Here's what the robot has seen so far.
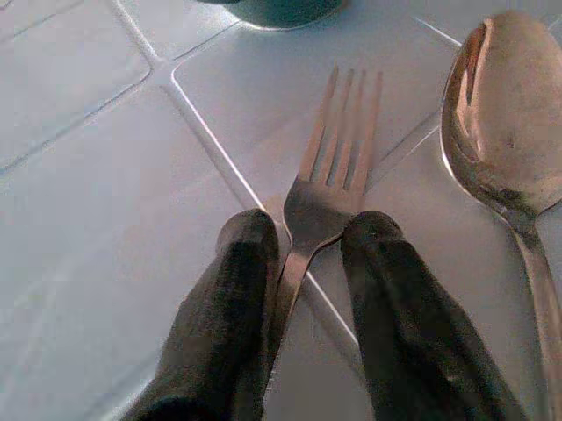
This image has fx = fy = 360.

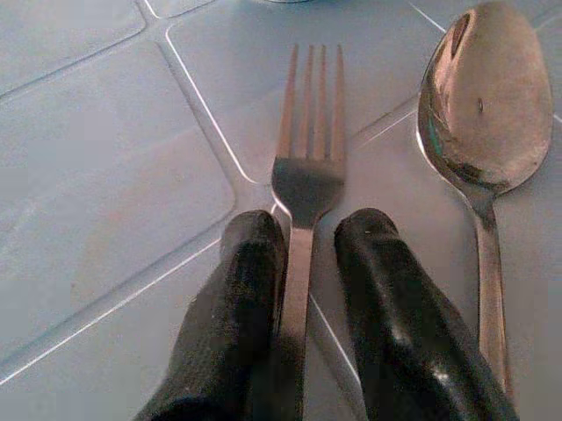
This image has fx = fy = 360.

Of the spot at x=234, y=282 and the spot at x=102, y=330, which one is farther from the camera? The spot at x=102, y=330 is further away.
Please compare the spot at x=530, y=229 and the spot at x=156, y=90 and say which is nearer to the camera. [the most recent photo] The spot at x=530, y=229 is closer.
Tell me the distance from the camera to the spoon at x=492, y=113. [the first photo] It's roughly 0.108 m from the lens.
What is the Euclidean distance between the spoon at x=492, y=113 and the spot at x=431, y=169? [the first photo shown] Just about 0.024 m.
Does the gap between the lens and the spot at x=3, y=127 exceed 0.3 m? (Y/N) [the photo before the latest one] N.
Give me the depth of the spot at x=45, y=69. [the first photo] Roughly 0.170 m from the viewpoint.
